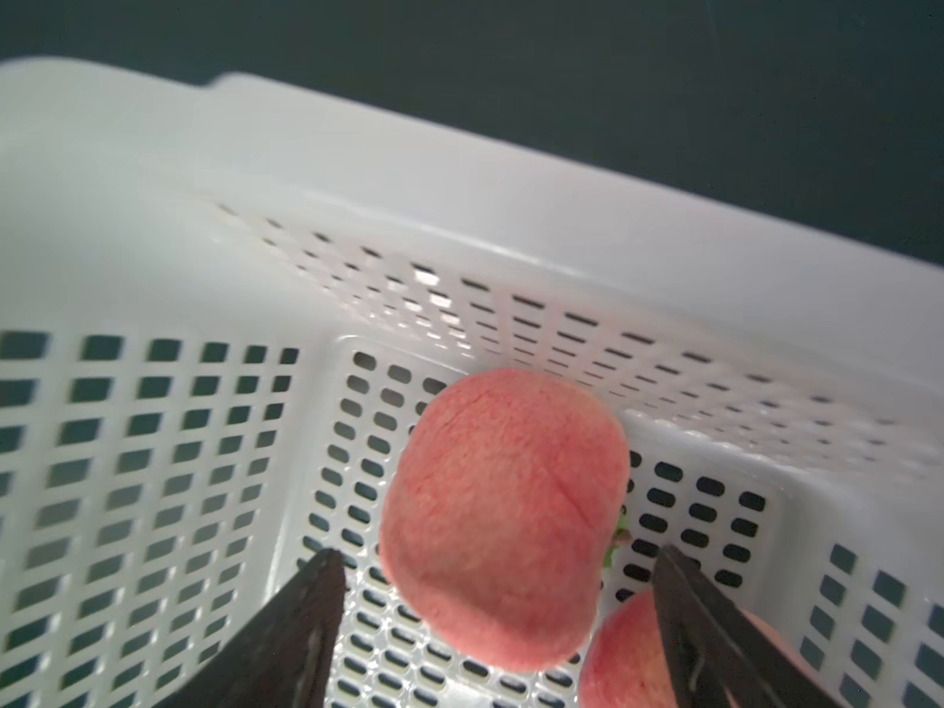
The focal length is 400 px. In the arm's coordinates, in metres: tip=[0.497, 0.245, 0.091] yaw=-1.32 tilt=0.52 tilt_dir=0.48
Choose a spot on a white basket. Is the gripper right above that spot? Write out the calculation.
White basket: at (98, 473)
Going straight down, the gripper lands at: (488, 574)
Gap right in the picture ≈ -0.110 m
Gap up in the picture ≈ 0.018 m
Picture right, in the arm's axes = (cos(yaw), sin(yaw)) = (cos(-1.32), sin(-1.32)) = (0.248, -0.969)
Picture up, in the arm's axes = (-sin(yaw), cos(yaw)) = (0.969, 0.248)
Move = gap right · picture right + gap up · picture up = -0.110 · (0.248, -0.969) + 0.018 · (0.969, 0.248) = (-0.010, 0.111) m
New position = tip + move = (0.497, 0.245) + (-0.010, 0.111) = (0.487, 0.356) m
Length of the move = √((-0.010)² + 0.111²) = 0.111 m
Lined up (within 0.02 m)? 0.111 ≥ 0.02, so no
